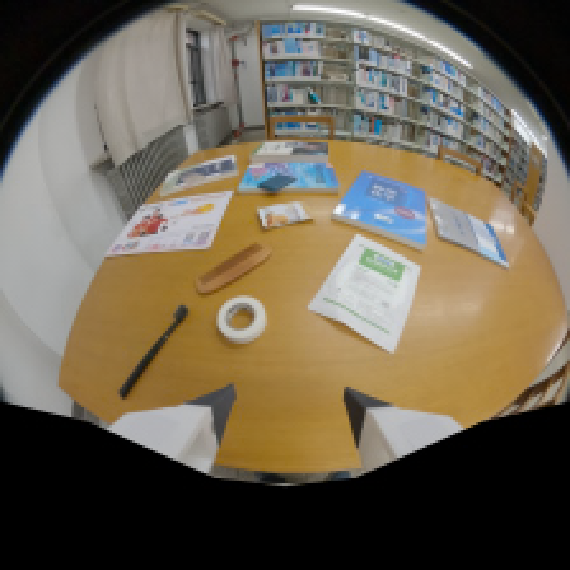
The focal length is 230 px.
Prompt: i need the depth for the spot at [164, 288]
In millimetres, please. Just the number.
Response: 347

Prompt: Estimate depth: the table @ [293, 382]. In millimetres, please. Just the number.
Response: 246

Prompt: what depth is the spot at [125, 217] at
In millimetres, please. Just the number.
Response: 1447

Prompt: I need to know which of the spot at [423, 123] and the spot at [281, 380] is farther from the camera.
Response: spot at [423, 123]

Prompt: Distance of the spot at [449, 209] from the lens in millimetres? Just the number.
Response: 465

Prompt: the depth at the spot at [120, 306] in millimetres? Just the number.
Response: 327

